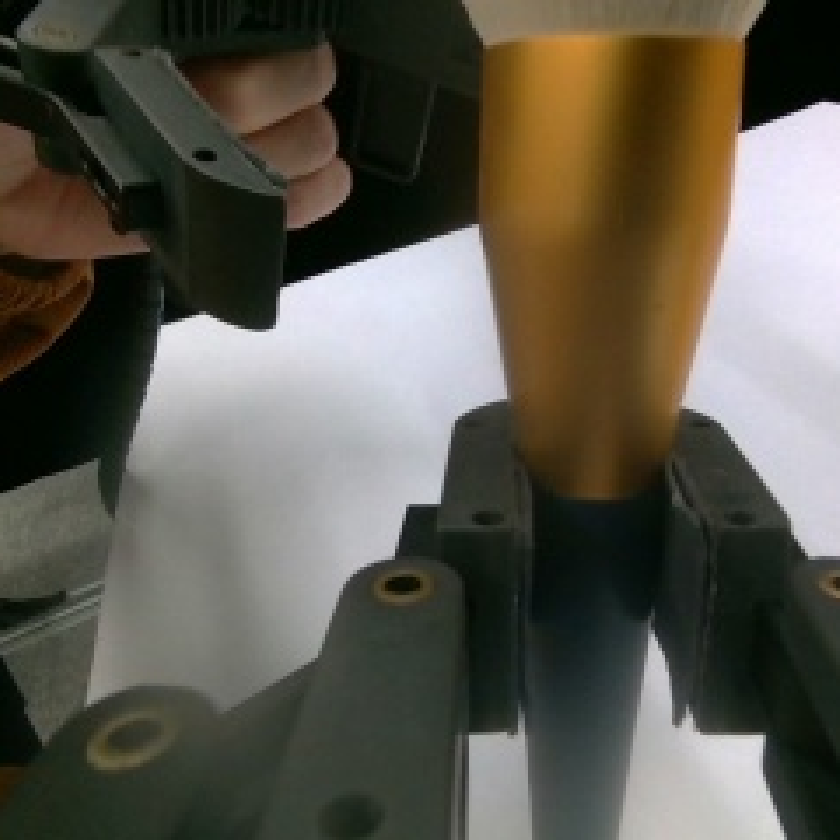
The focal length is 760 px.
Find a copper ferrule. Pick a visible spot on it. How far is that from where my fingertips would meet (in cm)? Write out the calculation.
Where the fingertips would meet: at (573, 476), depth ~ 11.2 cm
Copper ferrule: at (610, 106), depth ~ 6.5 cm
Forward = object depth - fingertip depth = 6.5 - 11.2 = -4.7 cm
Right of the fingertips ~ -0.1 cm
Down from the fingertips ~ -3.5 cm
Straight-line distance = sqrt(forward**2 + right**2 + down**2) = sqrt((-4.7)**2 + (-0.1)**2 + (-3.5)**2) = 5.9 cm
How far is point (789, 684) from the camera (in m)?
0.070
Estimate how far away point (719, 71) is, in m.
0.066
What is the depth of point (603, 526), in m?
0.088
